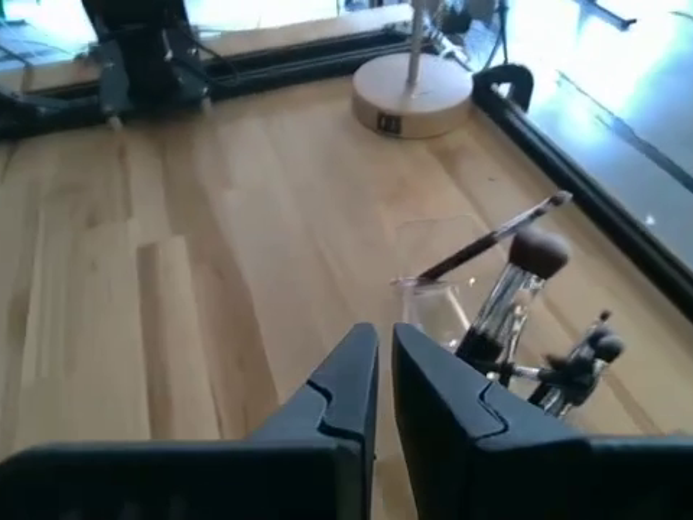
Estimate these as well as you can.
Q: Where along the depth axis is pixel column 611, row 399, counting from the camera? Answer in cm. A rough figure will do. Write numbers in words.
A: Thirty-two centimetres
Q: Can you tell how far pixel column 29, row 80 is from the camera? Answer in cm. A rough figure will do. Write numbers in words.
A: Sixty centimetres
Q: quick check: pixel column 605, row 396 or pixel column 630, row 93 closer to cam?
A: Pixel column 605, row 396
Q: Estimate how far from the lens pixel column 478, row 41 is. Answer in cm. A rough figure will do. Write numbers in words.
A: Two hundred three centimetres
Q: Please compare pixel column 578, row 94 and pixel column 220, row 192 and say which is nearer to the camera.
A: Pixel column 220, row 192
